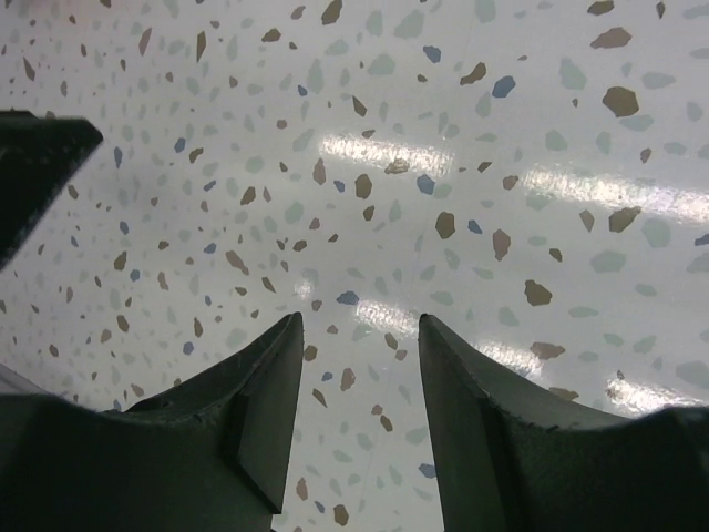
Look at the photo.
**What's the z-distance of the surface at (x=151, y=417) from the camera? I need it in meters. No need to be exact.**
0.06 meters

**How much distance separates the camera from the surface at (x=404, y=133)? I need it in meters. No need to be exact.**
0.32 meters

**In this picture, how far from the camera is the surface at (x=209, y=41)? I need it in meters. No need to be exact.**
0.39 meters

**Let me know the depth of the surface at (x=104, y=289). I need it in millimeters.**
473 millimeters

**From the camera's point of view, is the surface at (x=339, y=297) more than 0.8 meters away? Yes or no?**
no

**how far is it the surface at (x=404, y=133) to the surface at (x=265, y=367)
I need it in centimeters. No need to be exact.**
26 centimeters

